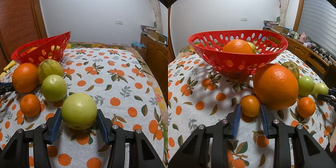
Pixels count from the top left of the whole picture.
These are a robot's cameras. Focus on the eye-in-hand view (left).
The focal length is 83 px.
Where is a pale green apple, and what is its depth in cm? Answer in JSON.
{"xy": [79, 110], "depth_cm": 9.7}
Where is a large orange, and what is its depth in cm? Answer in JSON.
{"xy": [25, 78], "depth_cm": 15.5}
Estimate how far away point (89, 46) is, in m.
1.167
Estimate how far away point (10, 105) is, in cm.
17.4
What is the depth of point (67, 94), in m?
0.175
